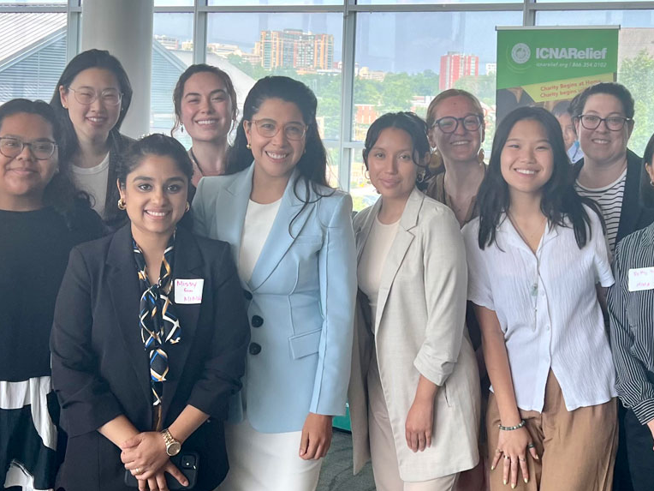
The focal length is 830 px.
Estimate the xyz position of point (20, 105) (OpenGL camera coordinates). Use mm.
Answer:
(-891, 405, -2404)

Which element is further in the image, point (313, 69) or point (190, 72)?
point (313, 69)

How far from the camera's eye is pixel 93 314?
7.40 feet

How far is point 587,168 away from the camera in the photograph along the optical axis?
294 centimetres

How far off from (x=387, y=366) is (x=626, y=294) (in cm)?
73

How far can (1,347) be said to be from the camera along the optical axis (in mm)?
2323

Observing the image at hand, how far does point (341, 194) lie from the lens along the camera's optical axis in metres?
2.51

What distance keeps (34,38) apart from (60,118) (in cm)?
915

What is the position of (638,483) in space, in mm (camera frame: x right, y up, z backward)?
(899, -688, -2374)

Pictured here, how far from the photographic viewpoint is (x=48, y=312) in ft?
7.87

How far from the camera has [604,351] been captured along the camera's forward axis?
246 centimetres

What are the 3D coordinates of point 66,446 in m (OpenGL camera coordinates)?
(-0.76, -0.58, -2.40)

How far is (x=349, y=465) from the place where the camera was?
4288mm

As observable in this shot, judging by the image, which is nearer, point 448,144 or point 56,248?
point 56,248

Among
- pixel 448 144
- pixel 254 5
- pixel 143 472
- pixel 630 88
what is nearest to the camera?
pixel 143 472

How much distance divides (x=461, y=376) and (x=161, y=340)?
91cm

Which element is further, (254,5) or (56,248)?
(254,5)

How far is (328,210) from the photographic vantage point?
2441 mm

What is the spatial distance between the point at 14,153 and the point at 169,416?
2.84 ft

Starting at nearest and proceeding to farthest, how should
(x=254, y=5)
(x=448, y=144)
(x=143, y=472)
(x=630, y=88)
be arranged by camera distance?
(x=143, y=472)
(x=448, y=144)
(x=630, y=88)
(x=254, y=5)

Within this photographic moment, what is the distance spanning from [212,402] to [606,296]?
1.24 meters

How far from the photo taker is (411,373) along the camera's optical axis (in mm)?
2498

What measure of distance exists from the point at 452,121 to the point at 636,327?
107cm
